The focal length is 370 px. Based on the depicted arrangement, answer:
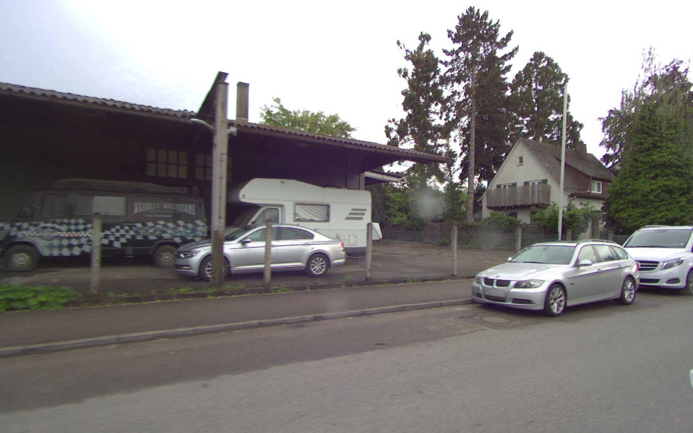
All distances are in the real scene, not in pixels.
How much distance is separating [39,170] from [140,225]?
13.6 feet

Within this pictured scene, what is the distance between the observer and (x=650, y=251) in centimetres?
1026

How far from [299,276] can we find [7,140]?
9819 millimetres

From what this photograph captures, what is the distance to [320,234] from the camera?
1071cm

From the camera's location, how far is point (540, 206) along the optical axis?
1258 inches

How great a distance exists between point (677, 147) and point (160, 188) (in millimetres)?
23686

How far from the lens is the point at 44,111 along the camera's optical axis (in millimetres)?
11753

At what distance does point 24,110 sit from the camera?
11.6m

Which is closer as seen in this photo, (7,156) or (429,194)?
(7,156)

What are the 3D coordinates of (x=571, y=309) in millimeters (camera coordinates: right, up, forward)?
(4535, -1796, 7468)

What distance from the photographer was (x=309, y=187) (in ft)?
42.2

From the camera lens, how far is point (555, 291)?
24.0ft

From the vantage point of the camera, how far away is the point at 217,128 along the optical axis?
321 inches

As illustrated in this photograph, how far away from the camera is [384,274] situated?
10.4 m

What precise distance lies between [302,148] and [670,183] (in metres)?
17.7

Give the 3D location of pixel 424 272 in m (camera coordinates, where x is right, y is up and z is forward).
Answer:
(2.35, -1.63, 11.26)

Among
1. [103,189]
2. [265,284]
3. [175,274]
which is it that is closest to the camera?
[265,284]

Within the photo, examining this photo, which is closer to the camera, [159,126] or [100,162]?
[100,162]

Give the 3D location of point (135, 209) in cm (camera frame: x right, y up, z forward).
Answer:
(-610, 18, 1078)

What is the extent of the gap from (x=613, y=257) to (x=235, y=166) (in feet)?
40.8

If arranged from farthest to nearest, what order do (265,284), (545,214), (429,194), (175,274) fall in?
(429,194) > (545,214) > (175,274) > (265,284)

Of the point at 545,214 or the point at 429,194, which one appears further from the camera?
the point at 429,194

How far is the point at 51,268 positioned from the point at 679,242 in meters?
16.7
